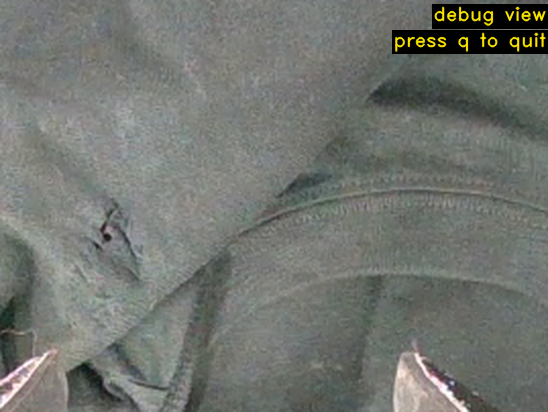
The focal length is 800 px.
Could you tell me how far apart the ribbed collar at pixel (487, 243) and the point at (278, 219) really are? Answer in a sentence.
Measured point to point, the ribbed collar at pixel (487, 243) and the point at (278, 219) are 5.5 cm apart.
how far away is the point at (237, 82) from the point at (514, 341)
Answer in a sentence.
The vector from the point at (514, 341) to the point at (237, 82) has a length of 10.4 cm.
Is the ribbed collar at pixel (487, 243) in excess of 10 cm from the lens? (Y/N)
Y
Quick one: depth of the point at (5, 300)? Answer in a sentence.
The depth of the point at (5, 300) is 19.4 cm.
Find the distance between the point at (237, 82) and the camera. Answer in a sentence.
The camera is separated from the point at (237, 82) by 17.3 cm.
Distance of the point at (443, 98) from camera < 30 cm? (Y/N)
Y
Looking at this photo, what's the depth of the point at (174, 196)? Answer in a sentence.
Along the camera's viewing axis, the point at (174, 196) is 18.1 cm out.
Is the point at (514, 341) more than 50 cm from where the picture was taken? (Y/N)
N
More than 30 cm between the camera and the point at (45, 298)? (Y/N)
N
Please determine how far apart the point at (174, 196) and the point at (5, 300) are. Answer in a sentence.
From the point at (174, 196) to the point at (5, 300) it is 5.3 cm.
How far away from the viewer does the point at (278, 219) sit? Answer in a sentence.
The estimated depth of the point at (278, 219) from the camera is 21.6 cm.
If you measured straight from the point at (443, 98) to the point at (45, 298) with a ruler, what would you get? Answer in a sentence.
The point at (443, 98) and the point at (45, 298) are 11.1 cm apart.
